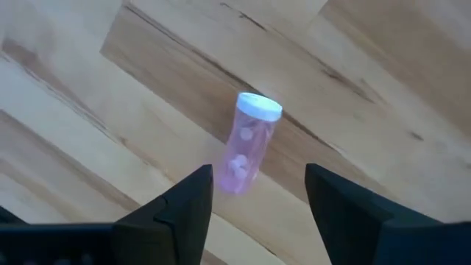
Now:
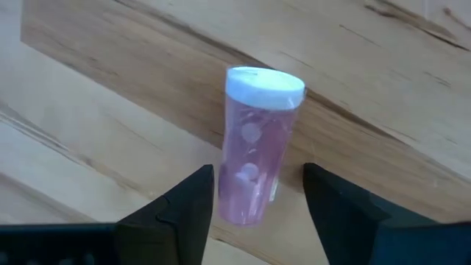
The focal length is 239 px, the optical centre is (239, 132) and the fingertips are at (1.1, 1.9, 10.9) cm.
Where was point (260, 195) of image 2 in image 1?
[247, 177]
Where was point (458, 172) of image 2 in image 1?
[368, 174]
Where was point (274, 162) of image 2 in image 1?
[258, 156]
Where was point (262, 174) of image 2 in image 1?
[249, 163]
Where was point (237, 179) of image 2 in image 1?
[232, 164]
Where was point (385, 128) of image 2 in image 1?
[328, 142]
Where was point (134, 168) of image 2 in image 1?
[158, 151]
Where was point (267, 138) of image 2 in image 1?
[256, 139]
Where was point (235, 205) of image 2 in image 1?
[229, 181]
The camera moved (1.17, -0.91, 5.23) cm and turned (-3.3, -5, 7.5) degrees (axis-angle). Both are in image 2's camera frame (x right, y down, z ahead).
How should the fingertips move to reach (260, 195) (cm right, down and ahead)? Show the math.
Match in image 1: (247, 177)
Lens distortion: small
With the camera's turn undone = (247, 177) rotated by (3.3, 5, -7.5) degrees = (273, 160)
Disparity in y = 160 − 195 = -35 px
Pixels from centre = 160 − 132 = 28 px
Depth = (focal length × move down − pixels from centre × move ahead) / disparity = (239 × (-0.91) − 28 × 5.23) / (-35) = (-217.49 − 146.44) / (-35) = -363.93 / (-35) = 10.4 cm
Right of the camera = (x − centre x) × depth / focal length = (260 − 239) × 10.4 / 239 = 0.9 cm
Down from the camera = (y − centre y) × depth / focal length = (195 − 132) × 10.4 / 239 = 2.7 cm
From the fingertips = (right, down, depth) − fingertips = (0.9, 2.7, 10.4) − (1.1, 1.9, 10.9) = (-0.2, 0.8, -0.5) cm
Between the fingers? yes
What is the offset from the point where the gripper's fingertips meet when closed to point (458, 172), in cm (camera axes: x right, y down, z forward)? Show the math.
Match in image 1: (368, 174)
Lens distortion: small
With the camera's turn undone = (368, 174) rotated by (3.3, 5, -7.5) degrees = (399, 143)
Disparity in x = 399 − 458 = -59 px
Pixels from centre = 399 − 239 = 160 px
Depth = (focal length × move right − pixels from centre × move ahead) / disparity = (239 × 1.17 − 160 × 5.23) / (-59) = (279.63 − 836.8) / (-59) = -557.17 / (-59) = 9.4 cm
Right of the camera ≈ 8.8 cm
Down from the camera ≈ 1.6 cm
From the fingertips = (right, down, depth) − fingertips = (8.8, 1.6, 9.4) − (1.1, 1.9, 10.9) = (7.7, -0.3, -1.5) cm
Between the fingers? no
